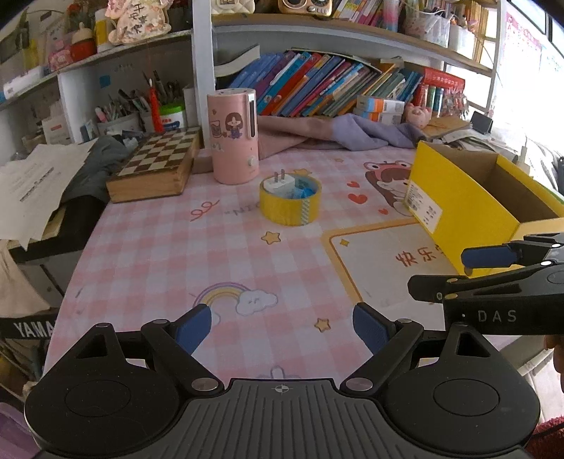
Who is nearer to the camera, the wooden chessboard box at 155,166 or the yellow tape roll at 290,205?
the yellow tape roll

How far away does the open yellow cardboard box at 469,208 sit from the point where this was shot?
27.6cm

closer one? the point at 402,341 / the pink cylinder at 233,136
the point at 402,341

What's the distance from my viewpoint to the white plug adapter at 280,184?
36.8cm

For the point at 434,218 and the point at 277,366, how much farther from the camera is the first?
12.8cm

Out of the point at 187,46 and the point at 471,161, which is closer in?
the point at 471,161

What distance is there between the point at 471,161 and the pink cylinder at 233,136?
44.0cm

